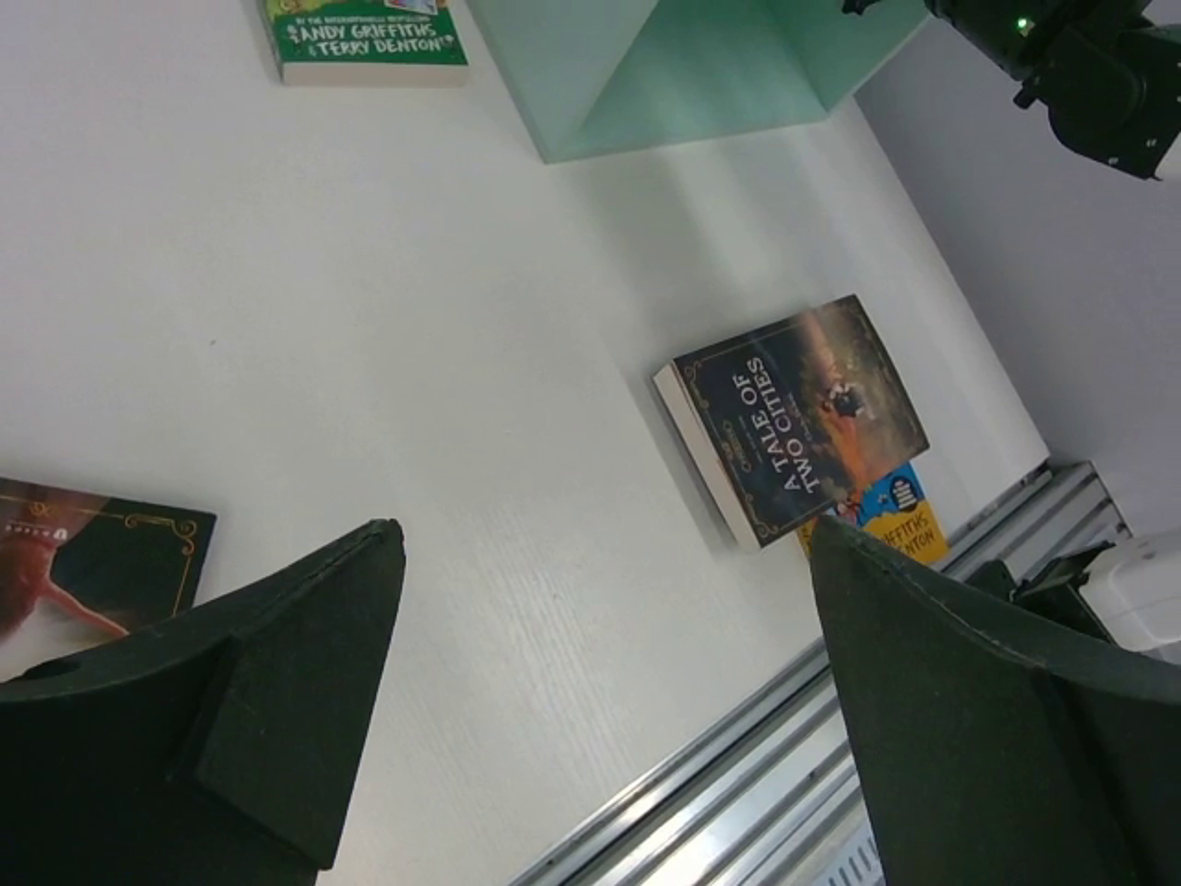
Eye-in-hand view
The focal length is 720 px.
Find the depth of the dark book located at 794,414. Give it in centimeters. Approx. 54.4 centimeters.
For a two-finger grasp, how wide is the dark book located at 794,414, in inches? Approx. 5.6 inches.
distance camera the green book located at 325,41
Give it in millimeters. Approx. 484 millimeters.
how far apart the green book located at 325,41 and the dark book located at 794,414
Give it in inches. Approx. 16.6 inches.
